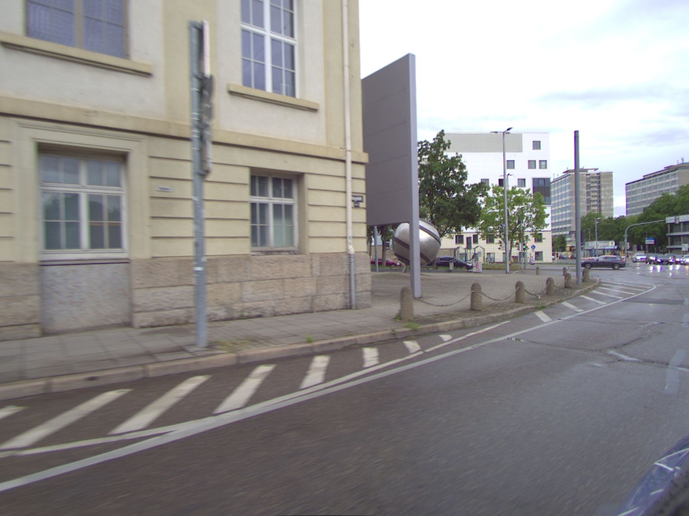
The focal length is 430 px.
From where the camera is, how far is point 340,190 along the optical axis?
36.7 ft

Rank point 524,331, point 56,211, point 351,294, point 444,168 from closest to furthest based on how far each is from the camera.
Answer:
point 56,211 → point 524,331 → point 351,294 → point 444,168

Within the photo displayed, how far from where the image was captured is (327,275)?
1088 centimetres

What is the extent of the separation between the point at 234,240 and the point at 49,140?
3803 mm

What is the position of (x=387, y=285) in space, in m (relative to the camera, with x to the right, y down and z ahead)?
(2.06, 1.28, 20.95)

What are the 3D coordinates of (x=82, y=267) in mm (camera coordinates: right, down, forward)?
(-4912, 175, 7798)

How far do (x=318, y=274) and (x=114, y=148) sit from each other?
5.23 m

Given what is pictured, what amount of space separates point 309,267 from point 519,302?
24.4ft

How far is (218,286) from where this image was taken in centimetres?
907

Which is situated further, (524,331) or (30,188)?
(524,331)

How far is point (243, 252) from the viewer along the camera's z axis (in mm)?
9534

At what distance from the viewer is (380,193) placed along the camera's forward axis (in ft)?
51.6

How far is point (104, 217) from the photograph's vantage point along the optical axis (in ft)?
26.8

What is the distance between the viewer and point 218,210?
30.1ft

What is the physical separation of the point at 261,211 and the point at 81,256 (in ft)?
13.1

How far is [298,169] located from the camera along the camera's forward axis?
1038 centimetres

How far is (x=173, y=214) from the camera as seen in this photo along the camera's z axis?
28.1ft

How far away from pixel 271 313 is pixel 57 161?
5143mm

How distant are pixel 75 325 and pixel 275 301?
4.03 metres

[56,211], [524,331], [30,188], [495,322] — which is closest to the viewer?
[30,188]

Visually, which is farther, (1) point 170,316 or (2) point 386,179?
(2) point 386,179

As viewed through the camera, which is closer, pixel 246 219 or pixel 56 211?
pixel 56 211

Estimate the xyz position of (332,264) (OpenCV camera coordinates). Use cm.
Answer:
(-31, 15, 1093)
